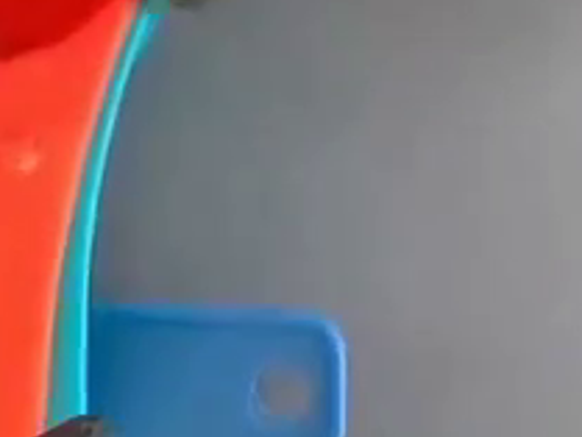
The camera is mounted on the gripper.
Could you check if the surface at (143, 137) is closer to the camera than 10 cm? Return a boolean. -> False
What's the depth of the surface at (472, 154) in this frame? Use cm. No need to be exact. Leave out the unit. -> 18
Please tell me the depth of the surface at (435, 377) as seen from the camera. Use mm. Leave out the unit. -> 168
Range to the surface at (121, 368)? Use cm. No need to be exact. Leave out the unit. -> 16
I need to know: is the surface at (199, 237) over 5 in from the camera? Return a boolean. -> True
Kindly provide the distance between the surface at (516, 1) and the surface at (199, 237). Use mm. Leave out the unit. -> 86
